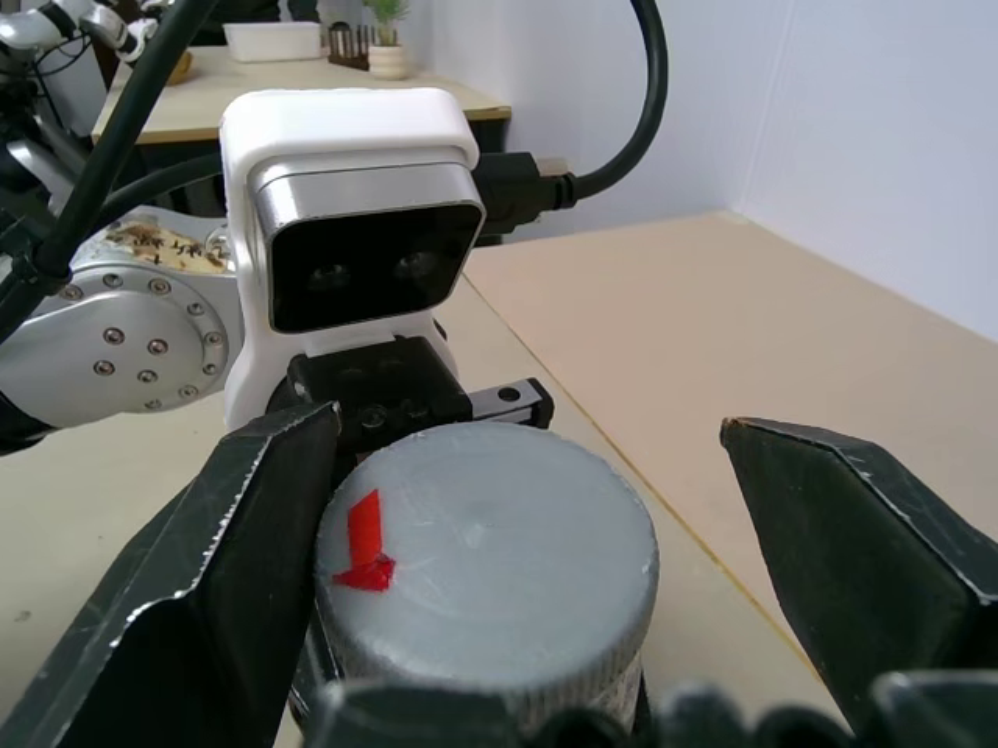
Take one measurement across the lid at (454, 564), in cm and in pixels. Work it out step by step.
Actual size ≈ 4.4 cm
Edges: (316, 540), (656, 599)
Size in the image = √((656 - 316)² + (599 - 540)²) = 345 px
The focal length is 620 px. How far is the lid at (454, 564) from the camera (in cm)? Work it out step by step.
Distance from the camera = focal length · actual size / size in the image = 620 · 4.4 / 345 = 7.9 cm
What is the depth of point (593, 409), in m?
0.45
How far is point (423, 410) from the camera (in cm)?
14.0
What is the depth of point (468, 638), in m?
0.07
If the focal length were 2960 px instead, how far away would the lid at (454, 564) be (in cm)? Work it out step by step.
Distance from the camera = focal length · actual size / size in the image = 2960 · 4.4 / 345 = 37.8 cm
